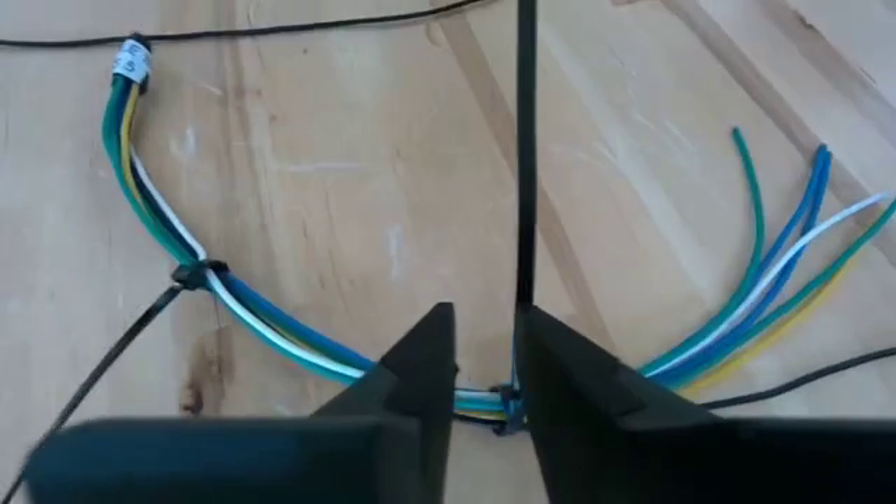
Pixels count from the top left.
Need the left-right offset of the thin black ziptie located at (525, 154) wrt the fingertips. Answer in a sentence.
To line the gripper up with the thin black ziptie located at (525, 154), it needs to move 0.022m to the right.
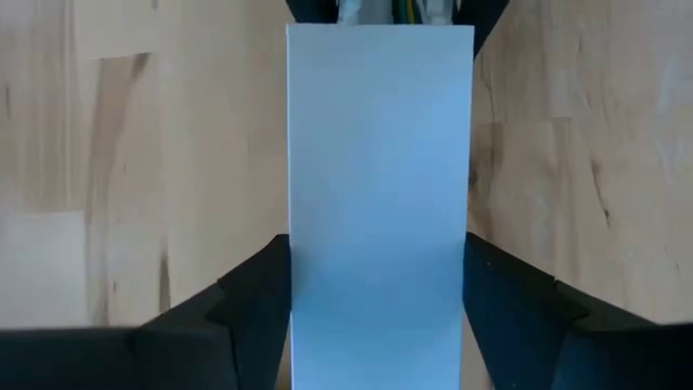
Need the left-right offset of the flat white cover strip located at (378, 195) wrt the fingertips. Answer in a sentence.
To line the gripper up with the flat white cover strip located at (378, 195), it needs to move 0.002m to the left.
